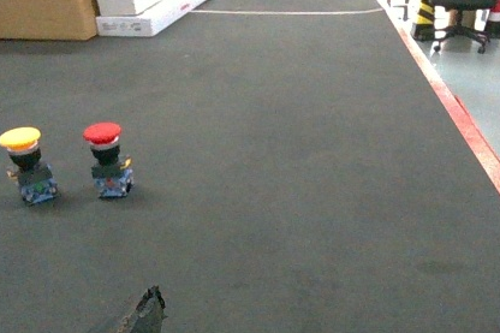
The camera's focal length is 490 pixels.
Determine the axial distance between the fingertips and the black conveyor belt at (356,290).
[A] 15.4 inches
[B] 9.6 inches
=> [B] 9.6 inches
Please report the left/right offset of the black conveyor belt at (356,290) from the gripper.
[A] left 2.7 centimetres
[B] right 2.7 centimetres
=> [B] right 2.7 centimetres
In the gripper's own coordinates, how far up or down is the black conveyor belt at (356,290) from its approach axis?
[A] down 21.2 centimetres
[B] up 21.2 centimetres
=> [A] down 21.2 centimetres
